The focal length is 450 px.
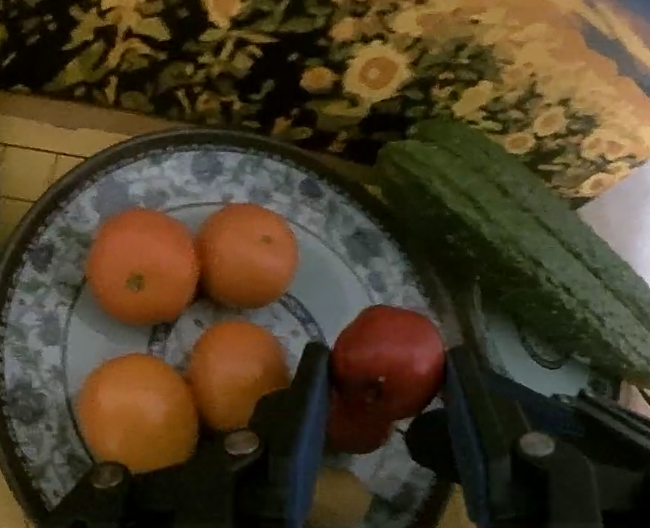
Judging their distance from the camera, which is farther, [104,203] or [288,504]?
[104,203]

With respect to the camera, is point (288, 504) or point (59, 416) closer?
point (288, 504)

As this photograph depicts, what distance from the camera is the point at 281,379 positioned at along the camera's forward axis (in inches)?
5.07

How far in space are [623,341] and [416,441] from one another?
153mm

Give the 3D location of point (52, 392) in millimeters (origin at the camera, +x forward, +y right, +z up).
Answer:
(113, -82, -38)

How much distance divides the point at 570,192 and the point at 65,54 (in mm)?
306

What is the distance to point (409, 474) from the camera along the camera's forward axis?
0.155 m

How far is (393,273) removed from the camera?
0.622 feet

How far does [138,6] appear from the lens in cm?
13.1

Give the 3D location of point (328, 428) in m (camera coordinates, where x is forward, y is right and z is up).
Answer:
(0.136, 0.000, -0.052)

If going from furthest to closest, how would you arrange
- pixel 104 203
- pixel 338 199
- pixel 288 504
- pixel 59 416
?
pixel 338 199 → pixel 104 203 → pixel 59 416 → pixel 288 504

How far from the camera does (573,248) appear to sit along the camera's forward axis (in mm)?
202

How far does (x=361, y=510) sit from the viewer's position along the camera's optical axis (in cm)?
12.6

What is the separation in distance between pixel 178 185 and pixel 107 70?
5.7cm

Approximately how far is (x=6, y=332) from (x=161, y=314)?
49mm

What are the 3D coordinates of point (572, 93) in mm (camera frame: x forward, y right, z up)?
(190, 122, 85)

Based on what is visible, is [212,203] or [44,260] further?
[212,203]

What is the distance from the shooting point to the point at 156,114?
7.08 inches

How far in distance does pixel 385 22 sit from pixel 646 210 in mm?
267

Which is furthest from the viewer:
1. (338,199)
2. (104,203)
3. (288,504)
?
(338,199)

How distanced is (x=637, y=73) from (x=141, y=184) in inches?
9.24

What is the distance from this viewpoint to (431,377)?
0.360 feet

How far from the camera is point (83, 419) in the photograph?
10.1 cm
